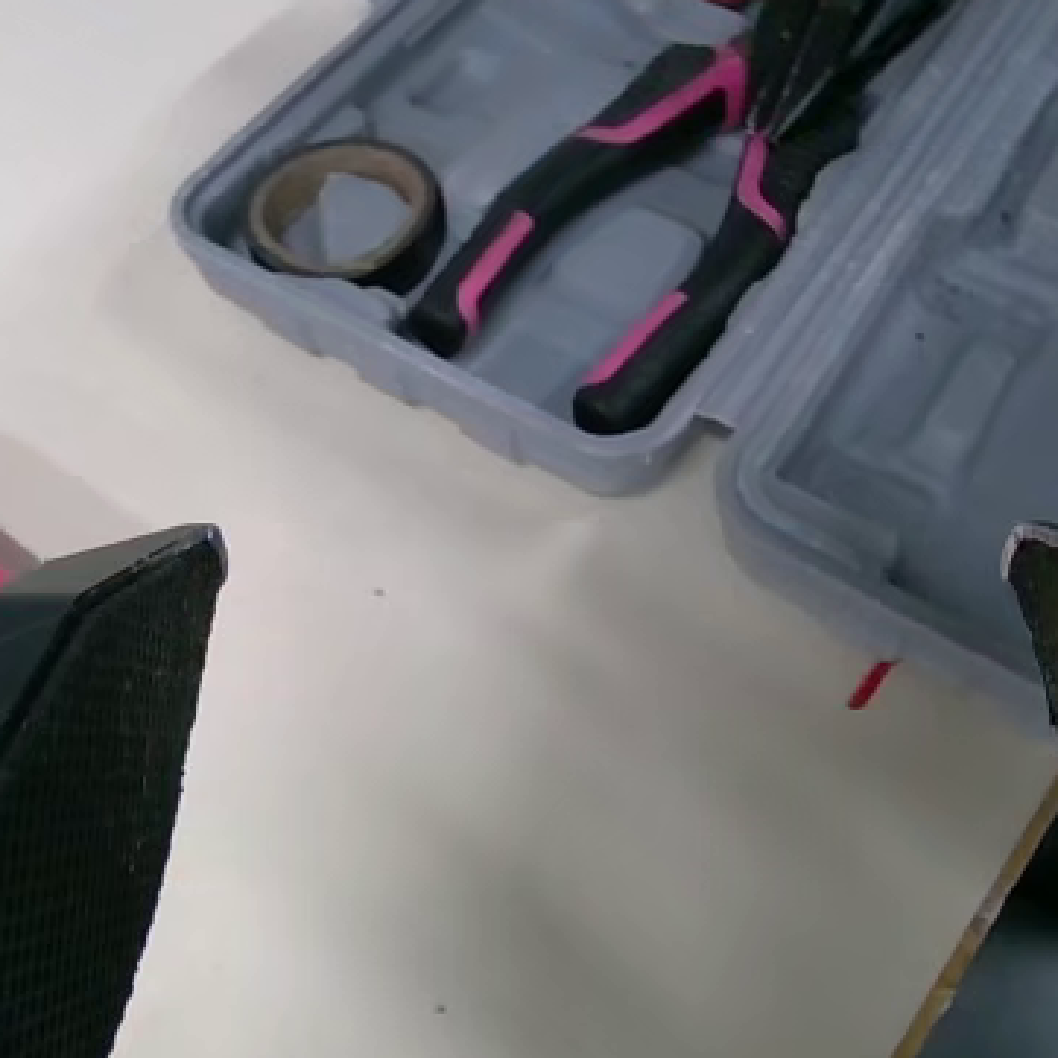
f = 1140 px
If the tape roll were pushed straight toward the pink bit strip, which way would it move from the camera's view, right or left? Right.
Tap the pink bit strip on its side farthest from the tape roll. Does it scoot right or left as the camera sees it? Left.
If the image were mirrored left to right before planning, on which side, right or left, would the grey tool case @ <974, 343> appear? Left.
